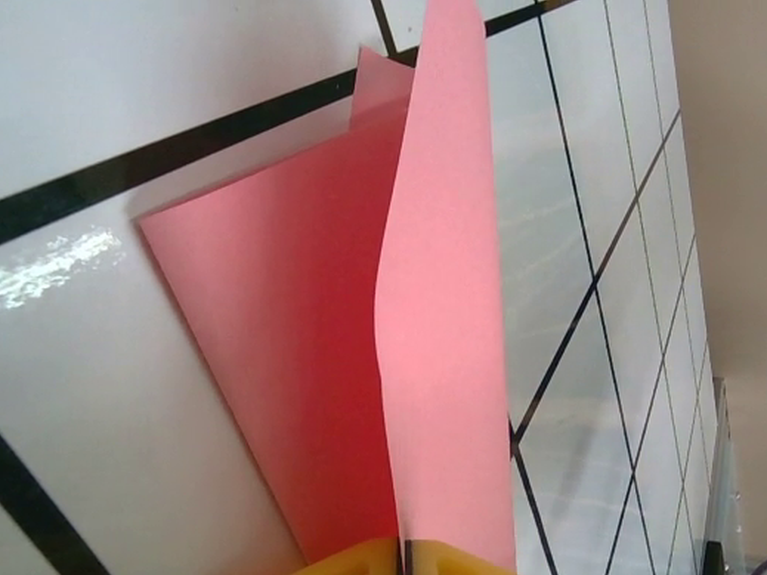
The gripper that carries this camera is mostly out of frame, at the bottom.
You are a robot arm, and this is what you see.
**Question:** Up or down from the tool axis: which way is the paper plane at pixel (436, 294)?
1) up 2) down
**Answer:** 1

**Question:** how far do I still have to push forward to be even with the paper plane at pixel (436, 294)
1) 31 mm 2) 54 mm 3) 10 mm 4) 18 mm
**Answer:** 1

